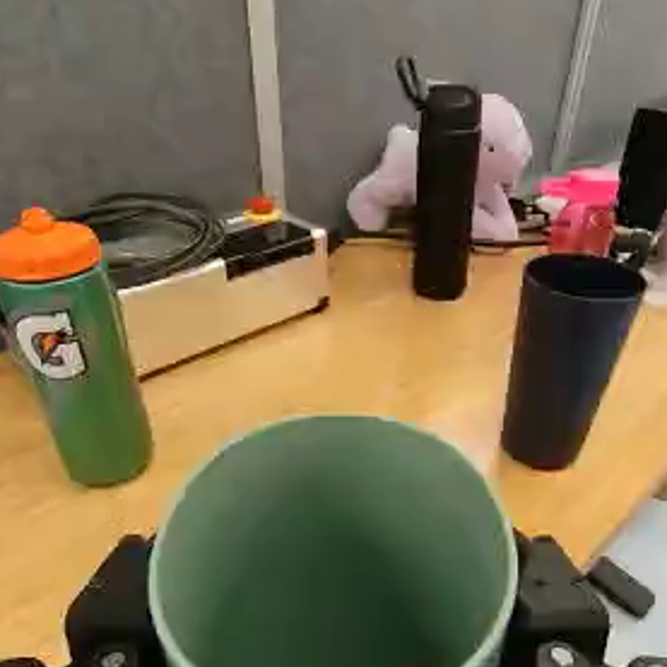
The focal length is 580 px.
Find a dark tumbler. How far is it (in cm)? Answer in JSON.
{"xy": [579, 299], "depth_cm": 39.8}
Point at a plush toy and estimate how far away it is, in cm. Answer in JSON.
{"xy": [386, 189], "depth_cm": 91.0}
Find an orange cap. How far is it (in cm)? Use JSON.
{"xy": [44, 249], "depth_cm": 36.6}
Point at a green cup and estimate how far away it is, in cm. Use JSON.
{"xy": [333, 569], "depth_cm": 17.7}
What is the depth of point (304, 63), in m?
0.785
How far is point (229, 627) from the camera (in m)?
0.167
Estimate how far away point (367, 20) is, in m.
0.828
